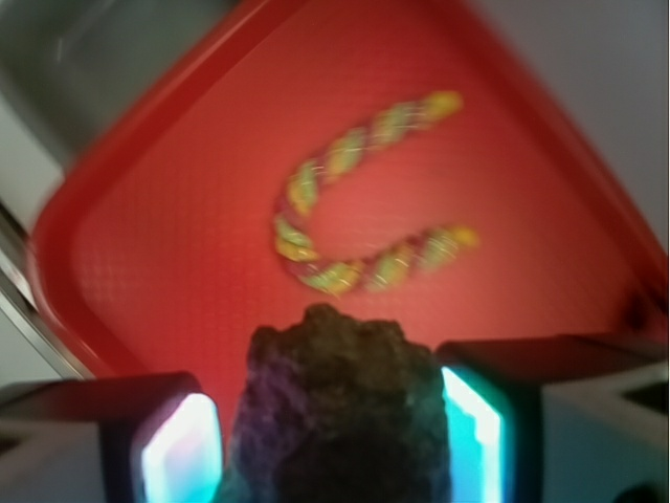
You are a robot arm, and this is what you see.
sensor-to-tray seen at <137, 210> distance (cm):
19.4
depth of the surface at <186, 280> (cm):
19.7
true distance the tray seen at <137, 210> to the surface at <87, 288> (cm):
5.6
Euclidean distance the surface at <516, 248> to the surface at <199, 159> (cm):
19.0
distance camera to the surface at <516, 248> (cm):
20.0
Euclidean distance the surface at <164, 248> to the surface at <337, 51> (cm):
14.6
distance camera to the surface at <561, 195> (cm):
19.8
